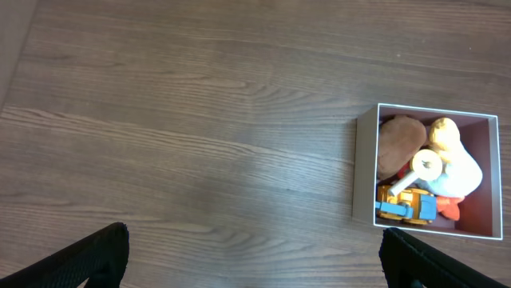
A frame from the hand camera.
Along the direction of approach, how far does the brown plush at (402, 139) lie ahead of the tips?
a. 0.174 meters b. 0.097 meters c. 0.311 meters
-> c.
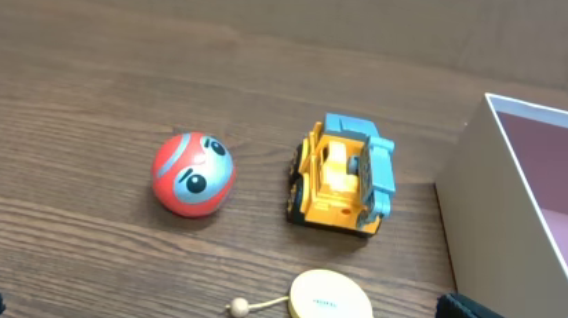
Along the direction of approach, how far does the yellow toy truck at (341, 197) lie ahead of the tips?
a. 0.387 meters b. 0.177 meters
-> b.
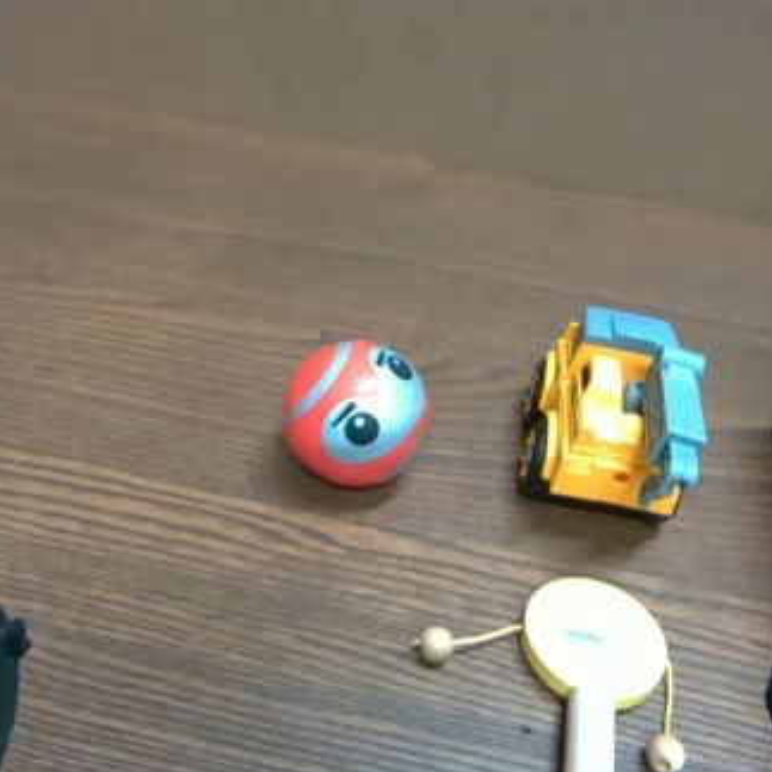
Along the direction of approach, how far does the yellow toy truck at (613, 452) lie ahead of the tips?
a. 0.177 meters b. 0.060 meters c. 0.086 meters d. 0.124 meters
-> a.
